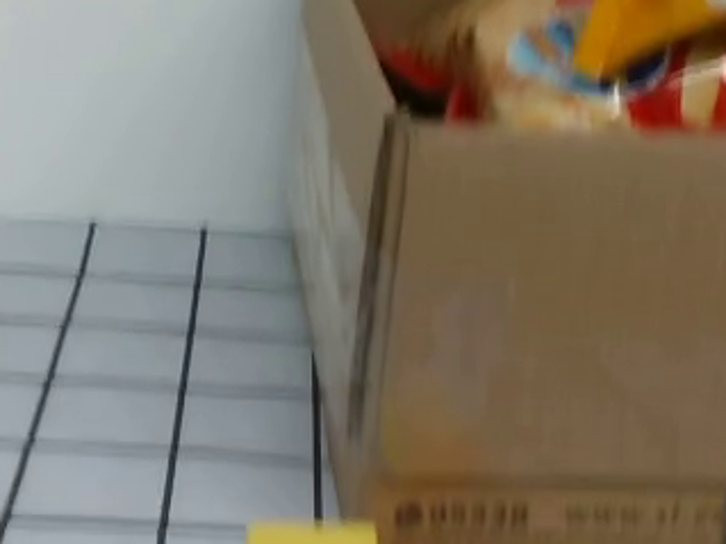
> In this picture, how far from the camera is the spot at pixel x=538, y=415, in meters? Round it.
0.39 meters.
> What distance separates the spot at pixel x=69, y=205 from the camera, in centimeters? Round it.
59 centimeters.
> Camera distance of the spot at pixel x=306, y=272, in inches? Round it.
20 inches.
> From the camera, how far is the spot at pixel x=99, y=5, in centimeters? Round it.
55 centimeters.
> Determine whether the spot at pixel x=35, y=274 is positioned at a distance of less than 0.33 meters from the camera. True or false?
False.
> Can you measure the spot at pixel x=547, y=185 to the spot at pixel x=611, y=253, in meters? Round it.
0.03 meters.
